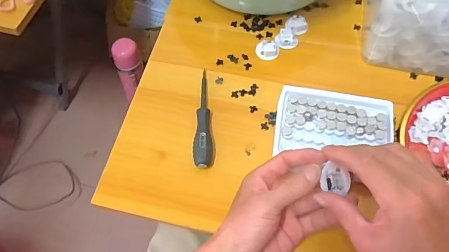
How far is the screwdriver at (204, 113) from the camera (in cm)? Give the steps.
Opposite edges: (203, 70), (203, 168)
Actual size across the view ≈ 12.7 cm
Size in the image = 168 - 70 = 98 px
Focal length ≈ 370 px
Distance from the camera = focal length · actual size / size in the image = 370 · 12.7 / 98 = 47.9 cm
